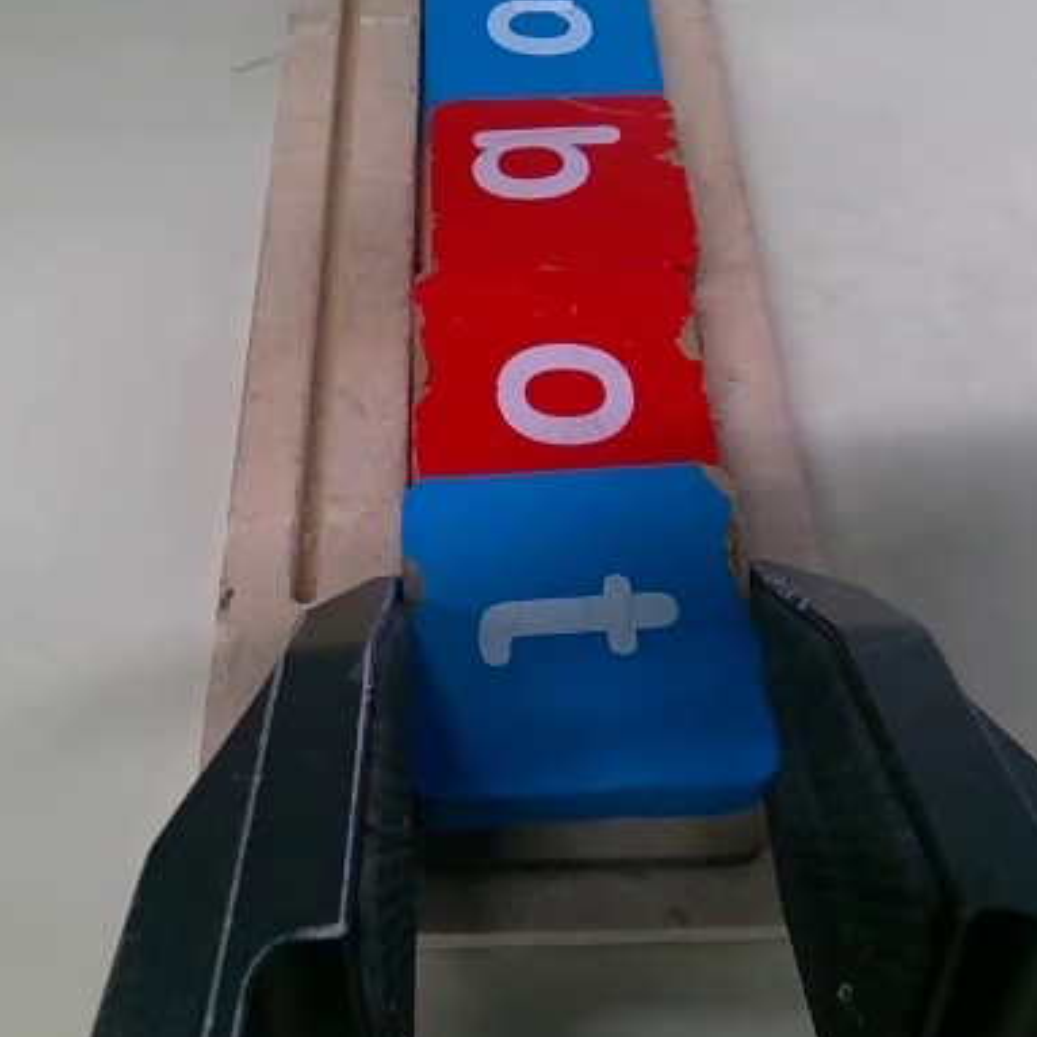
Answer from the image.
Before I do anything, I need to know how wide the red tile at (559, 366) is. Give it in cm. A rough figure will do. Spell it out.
Three centimetres.
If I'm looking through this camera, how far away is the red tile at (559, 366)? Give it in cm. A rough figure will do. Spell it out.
Eleven centimetres.
